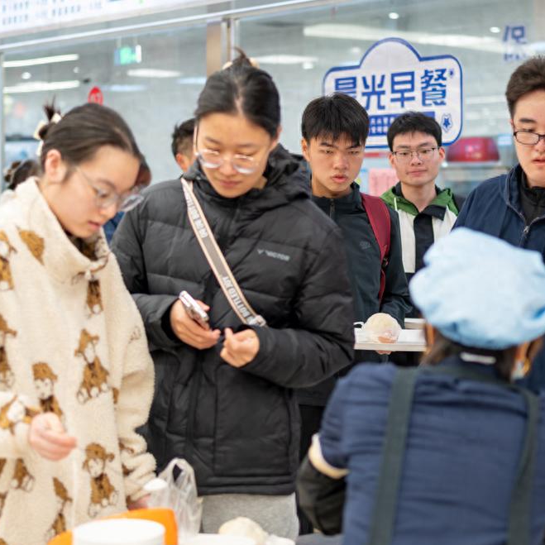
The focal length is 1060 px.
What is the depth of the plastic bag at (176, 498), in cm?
203.5
